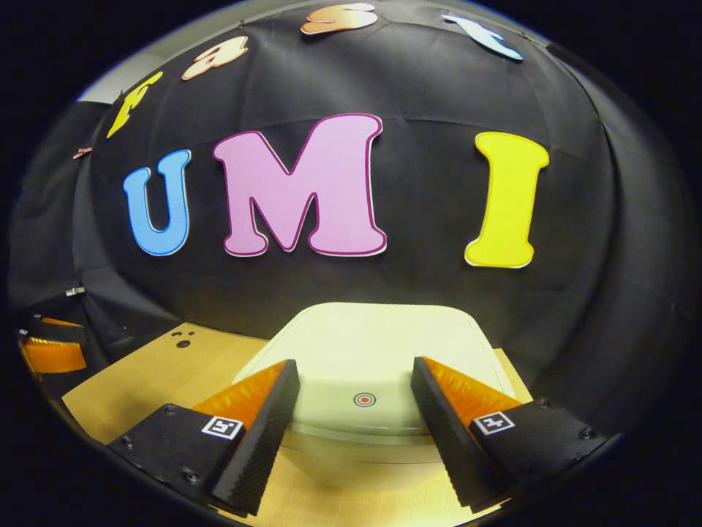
<question>farther from camera: pixel (452, 398) than pixel (297, 170)? Yes or no?</question>
<answer>no</answer>
<question>Length of the straight line joining pixel (452, 398) and pixel (170, 277)? Answer in a sentence.</question>
<answer>It's about 0.778 m.</answer>
<question>I'd like to know the distance between pixel (297, 170) and pixel (189, 378). Tell me briefly.</question>
<answer>~0.607 m</answer>
<question>Say the depth of pixel (189, 327). Tell me briefly.</question>
<answer>Around 0.693 m.</answer>
<question>How far back from the lens is pixel (238, 334)? Tell me briefly.</question>
<answer>Maybe 0.667 m.</answer>
<question>Find the difference in distance from the camera, pixel (170, 277) versus pixel (189, 378). Tell me briefly.</question>
<answer>Around 0.150 m, I think.</answer>
<question>distance camera pixel (318, 107)
Tell me briefly.</question>
<answer>0.342 m.</answer>
